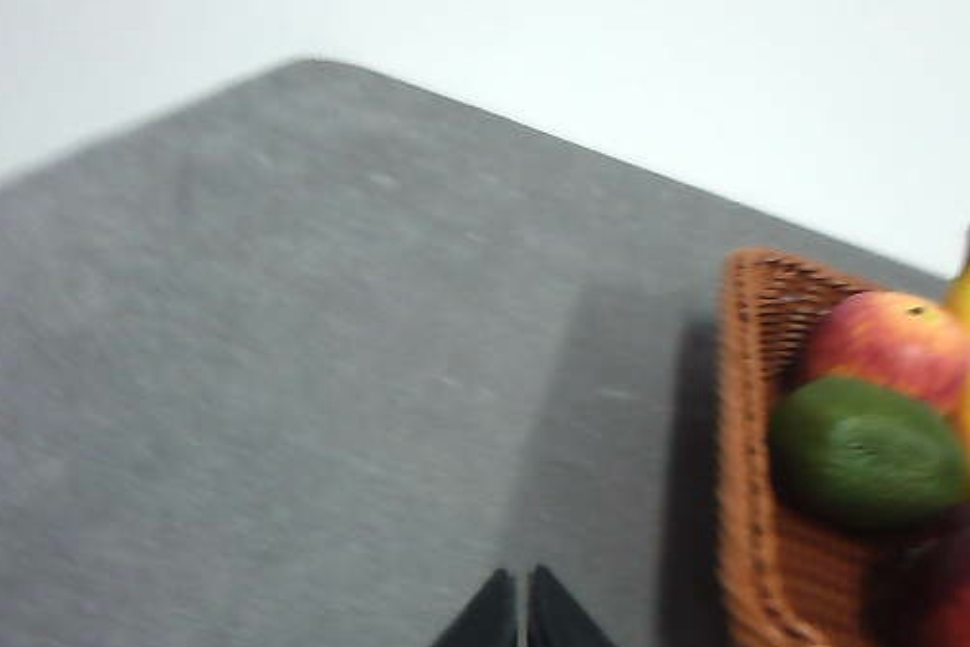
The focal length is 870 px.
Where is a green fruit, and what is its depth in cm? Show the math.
Position in the image: (865, 455)
Edges: (870, 383), (870, 528)
Apparent span = 528 - 383 = 145 px
True span ≈ 6.1 cm
Depth = focal length · true span / apparent span = 870 · 6.1 / 145 = 36.6 cm
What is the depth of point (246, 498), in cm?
31.2
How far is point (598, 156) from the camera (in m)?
0.782
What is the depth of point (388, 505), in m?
0.329
